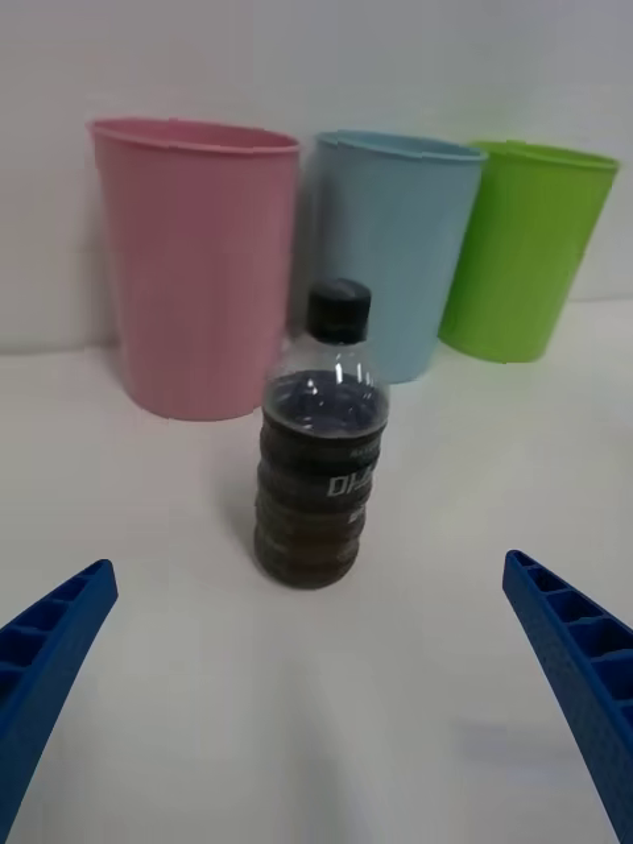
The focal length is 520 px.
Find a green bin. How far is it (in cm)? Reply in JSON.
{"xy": [528, 249], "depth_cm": 55.0}
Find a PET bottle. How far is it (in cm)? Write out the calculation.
Pixel: (319, 456)
Edges: (261, 430), (382, 438)
Apparent size = √((382 − 261)² + (438 − 430)²) = 121 px
True size ≈ 6.4 cm
Depth = focal length × true size / apparent size = 520 × 6.4 / 121 = 27.5 cm
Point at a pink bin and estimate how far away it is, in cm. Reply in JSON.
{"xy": [195, 264], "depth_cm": 38.3}
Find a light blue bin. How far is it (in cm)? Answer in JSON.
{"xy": [388, 249], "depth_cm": 46.9}
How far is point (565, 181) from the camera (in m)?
0.506
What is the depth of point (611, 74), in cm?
61.8
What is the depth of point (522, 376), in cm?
60.0
